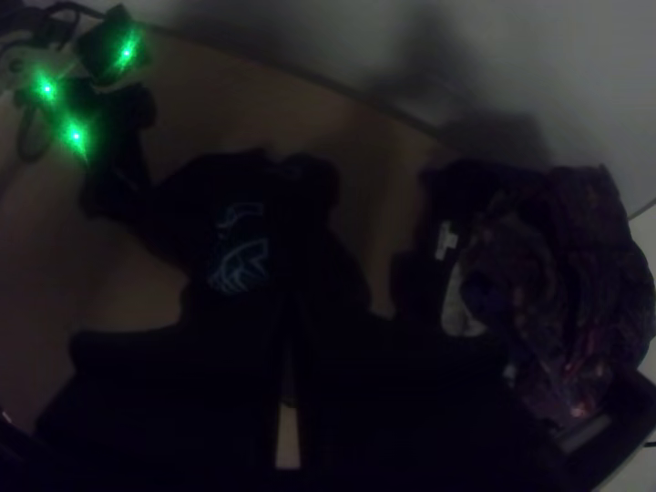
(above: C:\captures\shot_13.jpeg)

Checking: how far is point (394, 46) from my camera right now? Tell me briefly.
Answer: Looks like 48.9 cm.
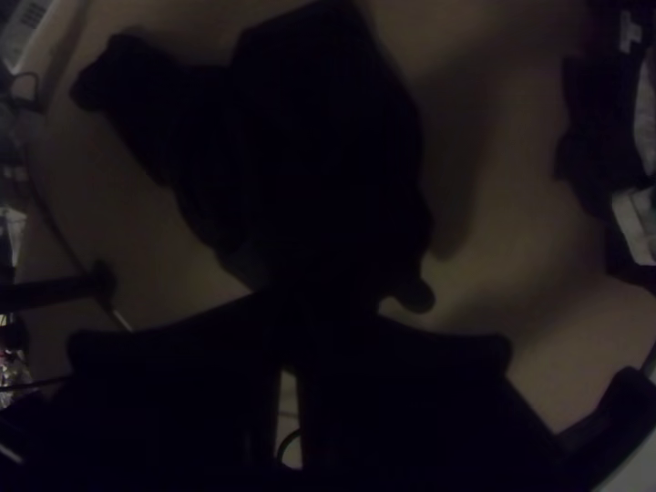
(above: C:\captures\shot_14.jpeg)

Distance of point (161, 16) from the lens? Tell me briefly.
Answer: Somewhere near 28.0 cm.
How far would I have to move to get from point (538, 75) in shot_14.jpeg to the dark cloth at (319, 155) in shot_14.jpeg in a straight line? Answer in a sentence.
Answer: My estimate is 23.4 cm.
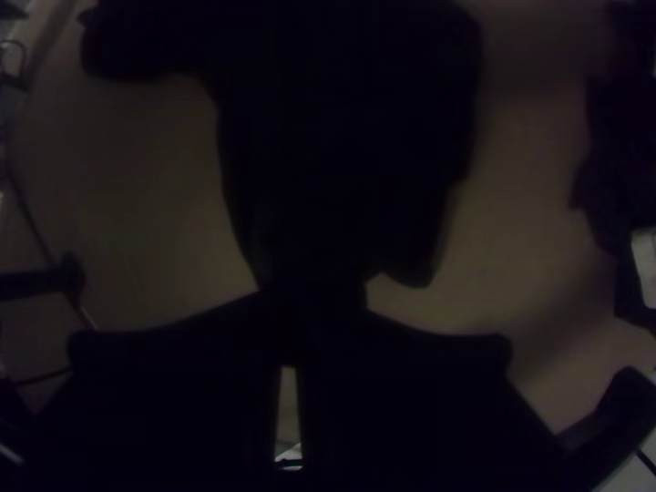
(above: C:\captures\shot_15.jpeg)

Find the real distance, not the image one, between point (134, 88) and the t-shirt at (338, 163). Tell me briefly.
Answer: About 23.4 cm.
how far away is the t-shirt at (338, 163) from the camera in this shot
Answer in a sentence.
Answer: It's roughly 19.1 cm from the lens.
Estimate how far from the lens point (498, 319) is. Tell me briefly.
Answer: Looks like 21.5 cm.
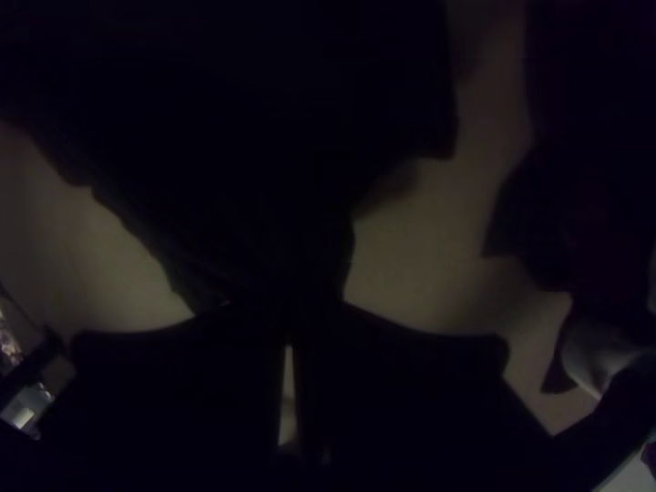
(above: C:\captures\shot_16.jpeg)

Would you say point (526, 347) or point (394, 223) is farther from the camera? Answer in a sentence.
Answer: Point (526, 347) sits farther back.
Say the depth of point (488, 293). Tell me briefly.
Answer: Close to 16.4 cm.
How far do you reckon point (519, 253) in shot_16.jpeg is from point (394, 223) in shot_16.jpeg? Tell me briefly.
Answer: Close to 7.3 cm.
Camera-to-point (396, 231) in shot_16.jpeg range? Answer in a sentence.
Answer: Point (396, 231) in shot_16.jpeg sits about 15.6 cm away.
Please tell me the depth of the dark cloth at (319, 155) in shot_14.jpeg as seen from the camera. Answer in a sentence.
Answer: The depth is 20.0 cm.
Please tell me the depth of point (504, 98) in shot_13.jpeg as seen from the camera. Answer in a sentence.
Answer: That's 48.3 cm.
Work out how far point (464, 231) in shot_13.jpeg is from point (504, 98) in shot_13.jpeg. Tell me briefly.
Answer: 35.8 cm
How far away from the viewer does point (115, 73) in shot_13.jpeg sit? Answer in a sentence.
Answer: I'd estimate 20.0 cm.
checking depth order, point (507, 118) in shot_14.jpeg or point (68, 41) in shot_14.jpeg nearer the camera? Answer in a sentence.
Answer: Point (507, 118) in shot_14.jpeg is the nearer one.
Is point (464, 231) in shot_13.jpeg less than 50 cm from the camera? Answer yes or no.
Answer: yes
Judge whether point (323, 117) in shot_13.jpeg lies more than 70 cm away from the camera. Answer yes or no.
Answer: no
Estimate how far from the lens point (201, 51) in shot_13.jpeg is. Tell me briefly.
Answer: Roughly 48.5 cm.
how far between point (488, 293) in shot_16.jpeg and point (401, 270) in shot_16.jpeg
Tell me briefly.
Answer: ~5.7 cm
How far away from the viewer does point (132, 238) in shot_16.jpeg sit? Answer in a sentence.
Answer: I'd say 18.5 cm.
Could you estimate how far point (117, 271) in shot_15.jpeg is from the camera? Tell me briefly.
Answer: 26.0 cm from the camera.
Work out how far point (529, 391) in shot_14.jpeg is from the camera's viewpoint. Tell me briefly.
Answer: 23.8 cm.
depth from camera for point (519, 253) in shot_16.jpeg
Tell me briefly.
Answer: Somewhere near 14.7 cm.
